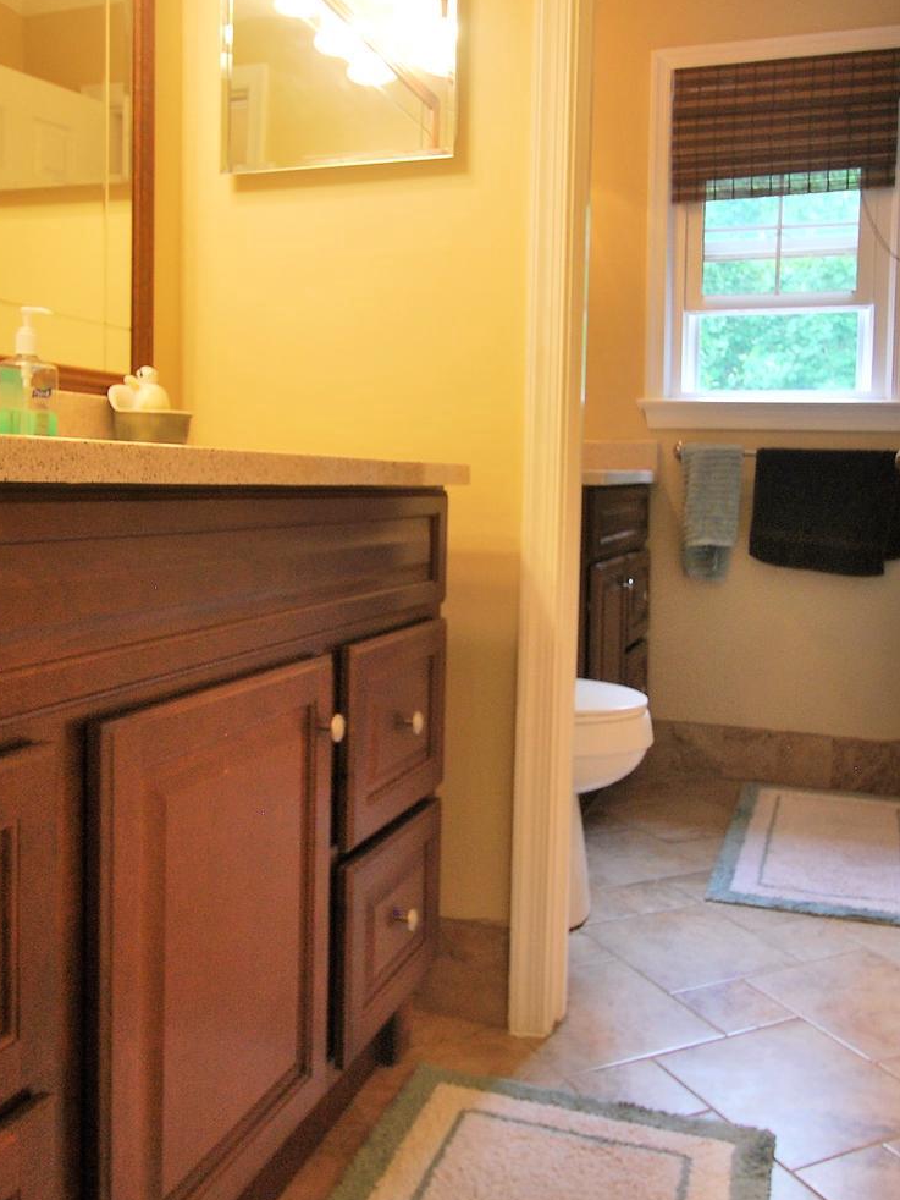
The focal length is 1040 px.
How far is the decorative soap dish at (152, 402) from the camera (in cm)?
162.5
